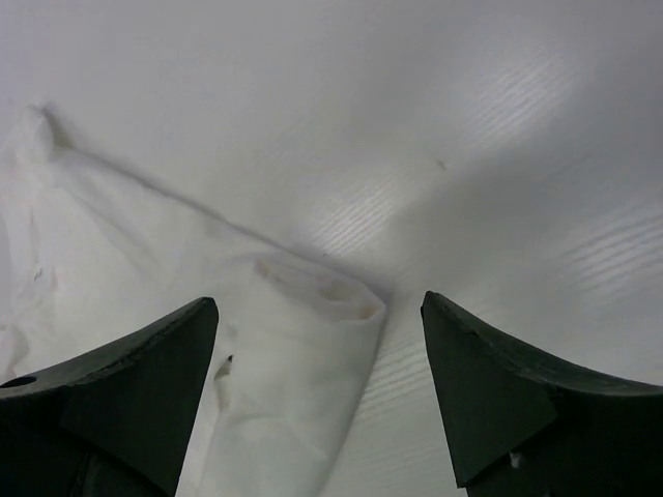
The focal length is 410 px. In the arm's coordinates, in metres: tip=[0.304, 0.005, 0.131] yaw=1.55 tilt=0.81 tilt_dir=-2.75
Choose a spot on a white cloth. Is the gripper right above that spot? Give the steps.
White cloth: at (111, 253)
Spot straight below the gripper: (394, 257)
Error right in the picture ≈ -0.222 m
Error up in the picture ≈ -0.007 m
Picture right, in the arm's axes = (cos(yaw), sin(yaw)) = (cos(1.55), sin(1.55)) = (0.021, 1.000)
Picture up, in the arm's axes = (-sin(yaw), cos(yaw)) = (-1.000, 0.021)
Move = error right · picture right + error up · picture up = -0.222 · (0.021, 1.000) + (-0.007) · (-1.000, 0.021) = (0.002, -0.222) m
New position = tip + move = (0.304, 0.005) + (0.002, -0.222) = (0.306, -0.217) m
Length of the move = √(0.002² + (-0.222)²) = 0.222 m
Lined up (within 0.02 m)? 0.222 ≥ 0.02, so no
